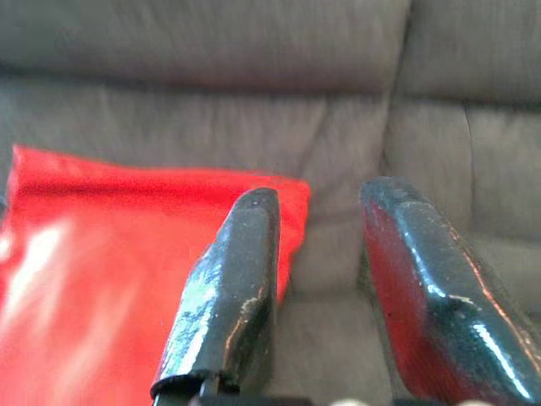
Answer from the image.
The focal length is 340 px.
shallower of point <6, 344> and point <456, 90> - point <6, 344>
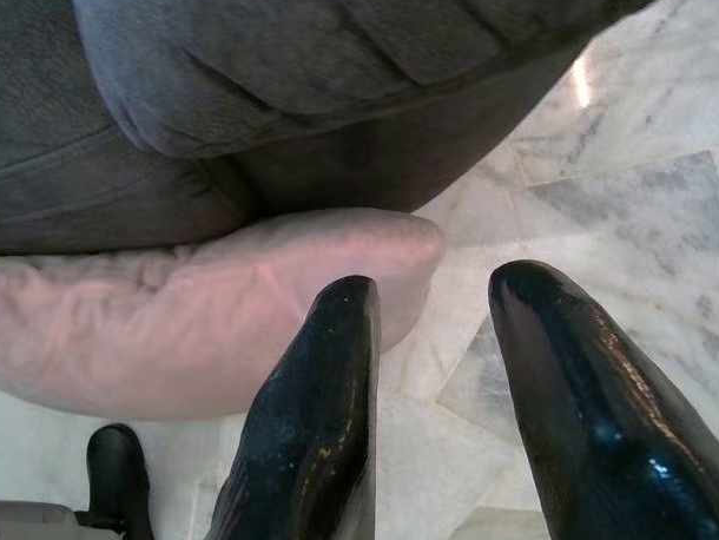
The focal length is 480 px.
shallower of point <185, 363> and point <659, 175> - point <185, 363>
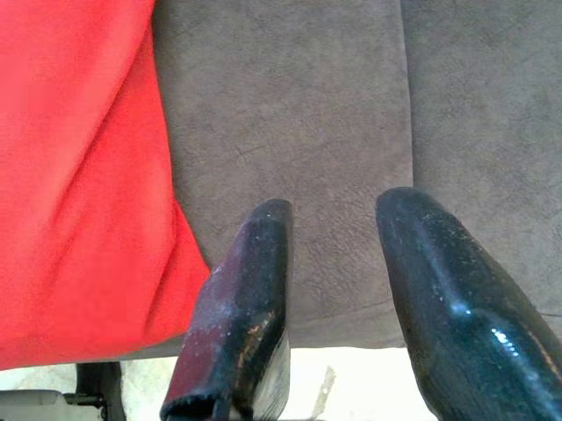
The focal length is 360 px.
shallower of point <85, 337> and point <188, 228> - point <85, 337>
